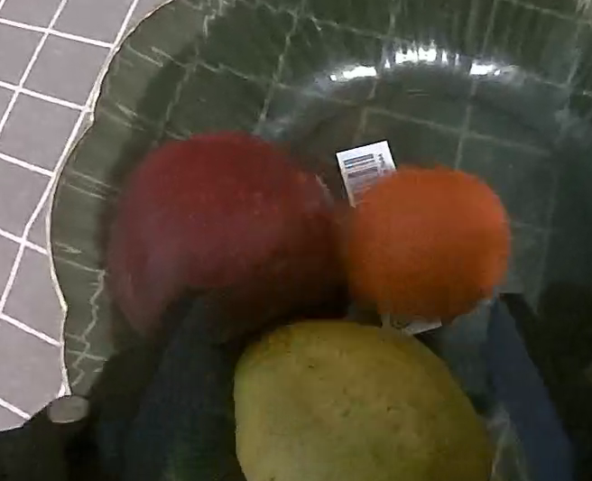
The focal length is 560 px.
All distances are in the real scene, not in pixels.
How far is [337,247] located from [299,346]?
0.032 meters

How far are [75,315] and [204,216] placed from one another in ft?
0.180

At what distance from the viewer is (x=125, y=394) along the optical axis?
85mm

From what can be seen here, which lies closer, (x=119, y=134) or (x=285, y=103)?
(x=119, y=134)

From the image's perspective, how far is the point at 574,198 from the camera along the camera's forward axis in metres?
0.195

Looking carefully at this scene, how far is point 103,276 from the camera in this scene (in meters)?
0.155

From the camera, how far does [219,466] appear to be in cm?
15.7

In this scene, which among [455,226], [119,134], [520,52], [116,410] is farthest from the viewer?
[520,52]

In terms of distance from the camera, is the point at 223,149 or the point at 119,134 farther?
the point at 119,134

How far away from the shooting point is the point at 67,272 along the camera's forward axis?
6.20 inches

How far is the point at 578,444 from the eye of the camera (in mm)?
68

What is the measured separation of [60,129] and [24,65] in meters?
0.043

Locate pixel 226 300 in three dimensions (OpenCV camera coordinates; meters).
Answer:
(-0.017, 0.015, 0.138)

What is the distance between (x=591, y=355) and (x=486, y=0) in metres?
0.142

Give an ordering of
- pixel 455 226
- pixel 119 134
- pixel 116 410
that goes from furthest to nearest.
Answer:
1. pixel 119 134
2. pixel 455 226
3. pixel 116 410

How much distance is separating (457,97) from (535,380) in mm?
150

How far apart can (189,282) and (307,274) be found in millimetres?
32

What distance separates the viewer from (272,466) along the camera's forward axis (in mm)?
127

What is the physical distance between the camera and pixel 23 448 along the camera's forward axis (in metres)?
0.071

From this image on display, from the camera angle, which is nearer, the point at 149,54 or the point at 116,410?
the point at 116,410

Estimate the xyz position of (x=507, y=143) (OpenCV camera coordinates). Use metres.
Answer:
(0.083, -0.037, 0.204)

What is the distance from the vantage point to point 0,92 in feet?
0.758

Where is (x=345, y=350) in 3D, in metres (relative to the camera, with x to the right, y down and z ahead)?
(0.012, 0.027, 0.132)
